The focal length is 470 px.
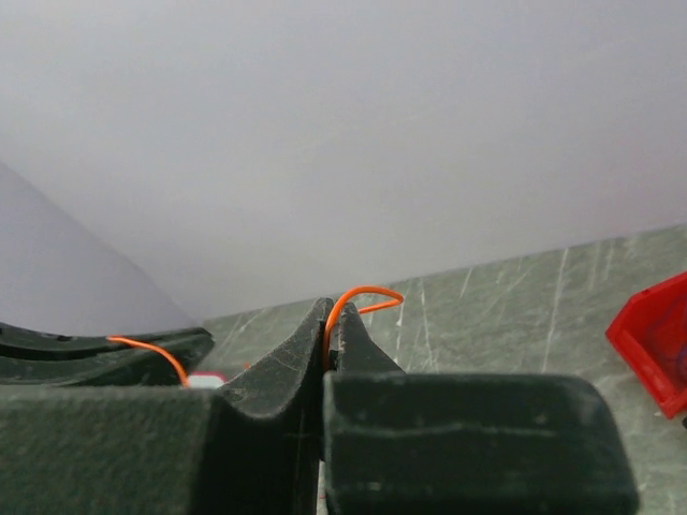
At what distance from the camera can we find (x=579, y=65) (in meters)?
0.52

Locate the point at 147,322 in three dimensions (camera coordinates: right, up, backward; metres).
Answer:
(-0.412, -0.137, -0.987)

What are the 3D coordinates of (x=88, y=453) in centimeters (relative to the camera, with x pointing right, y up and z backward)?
(-1.7, -1.3, -3.2)

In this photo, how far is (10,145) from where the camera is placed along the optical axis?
2.587 ft

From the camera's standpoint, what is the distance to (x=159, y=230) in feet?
2.88

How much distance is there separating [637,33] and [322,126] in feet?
1.25

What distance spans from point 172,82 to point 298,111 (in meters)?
0.18

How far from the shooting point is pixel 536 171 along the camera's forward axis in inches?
24.69

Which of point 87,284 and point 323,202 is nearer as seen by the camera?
point 323,202

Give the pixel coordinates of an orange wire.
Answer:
[367, 289]

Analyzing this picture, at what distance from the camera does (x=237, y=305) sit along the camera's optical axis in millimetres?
1013

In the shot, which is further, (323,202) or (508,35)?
(323,202)

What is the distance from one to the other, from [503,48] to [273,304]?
2.173 feet

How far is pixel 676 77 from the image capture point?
0.50 meters

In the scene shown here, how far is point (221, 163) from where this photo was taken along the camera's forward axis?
730 mm

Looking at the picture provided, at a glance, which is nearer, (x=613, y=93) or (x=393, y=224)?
(x=613, y=93)

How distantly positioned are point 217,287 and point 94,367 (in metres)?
0.73

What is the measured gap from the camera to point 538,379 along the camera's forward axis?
0.114 feet
